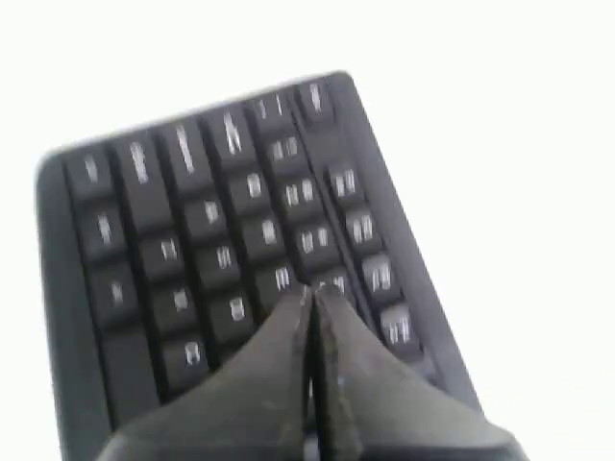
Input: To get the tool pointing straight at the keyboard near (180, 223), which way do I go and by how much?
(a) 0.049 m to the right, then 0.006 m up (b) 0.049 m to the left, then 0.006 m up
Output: b
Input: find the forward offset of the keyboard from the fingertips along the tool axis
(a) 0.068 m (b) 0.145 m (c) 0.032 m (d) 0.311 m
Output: a
